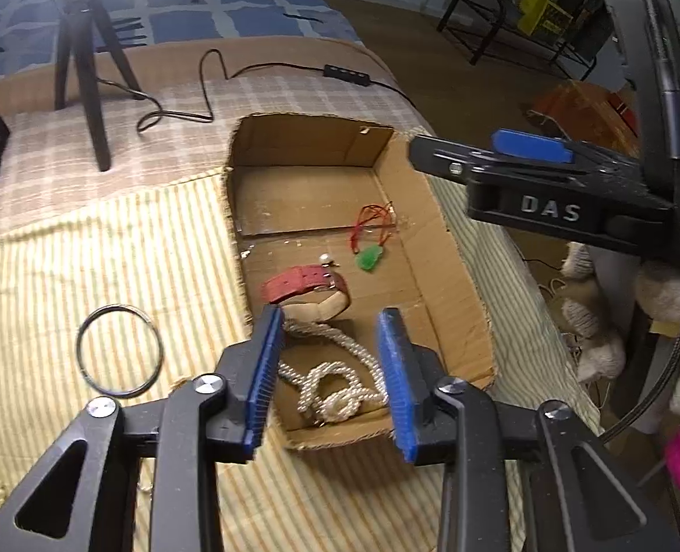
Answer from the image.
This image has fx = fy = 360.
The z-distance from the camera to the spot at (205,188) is 30.8 centimeters.
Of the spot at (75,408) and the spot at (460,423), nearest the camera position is the spot at (460,423).
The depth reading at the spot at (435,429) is 7.5 centimeters.
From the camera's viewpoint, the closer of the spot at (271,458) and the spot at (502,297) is the spot at (271,458).
